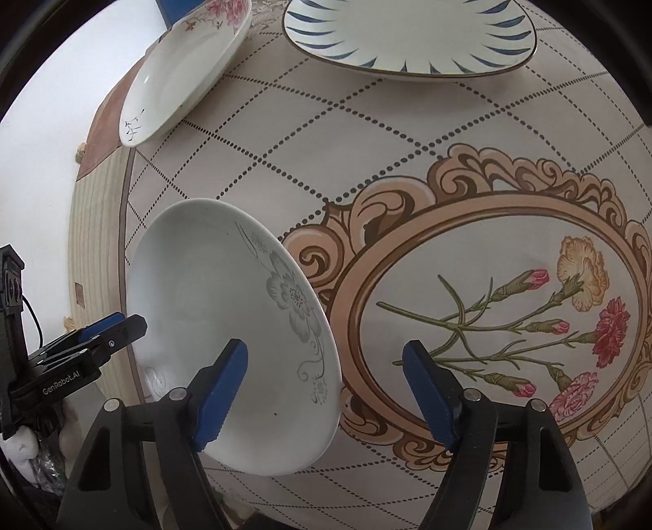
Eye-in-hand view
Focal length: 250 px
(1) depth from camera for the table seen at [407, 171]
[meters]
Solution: 0.124 m
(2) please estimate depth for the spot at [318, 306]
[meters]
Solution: 0.113 m
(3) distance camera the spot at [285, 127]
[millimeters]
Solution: 146 mm
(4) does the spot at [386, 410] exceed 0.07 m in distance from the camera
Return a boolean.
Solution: True
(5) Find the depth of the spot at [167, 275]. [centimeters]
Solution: 17.8 cm
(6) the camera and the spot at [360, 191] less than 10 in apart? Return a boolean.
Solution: True
